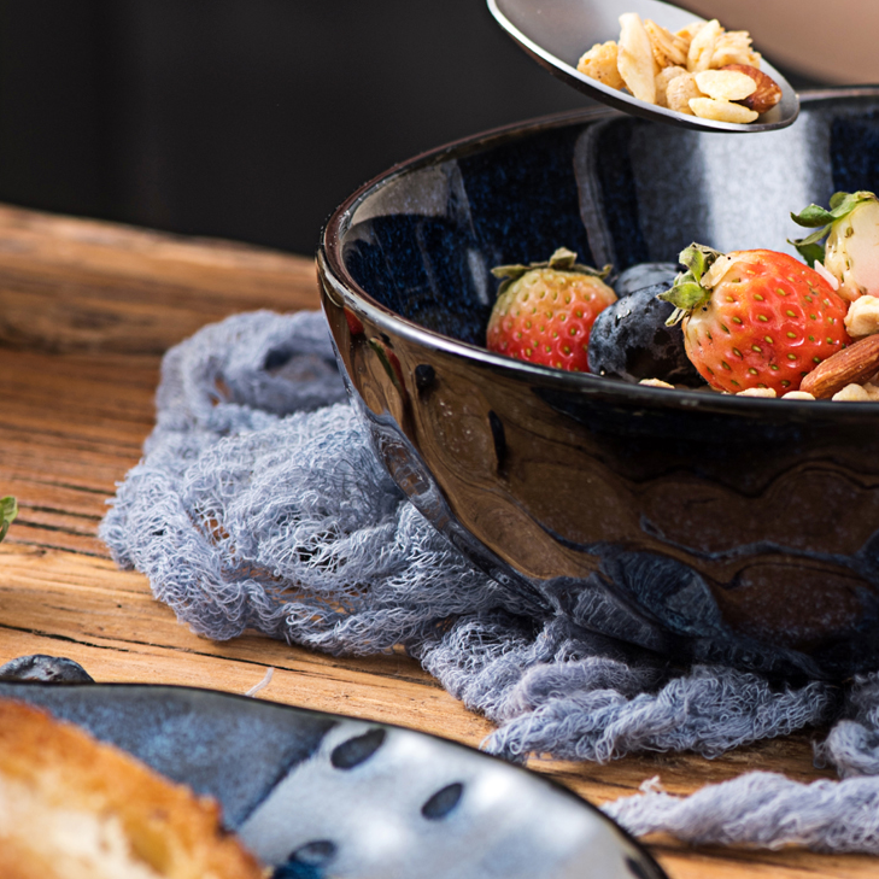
- For a two-finger grasp, how wide is the strawberry seen at 756,318 in mm? No need to be exact.
- ~26 mm
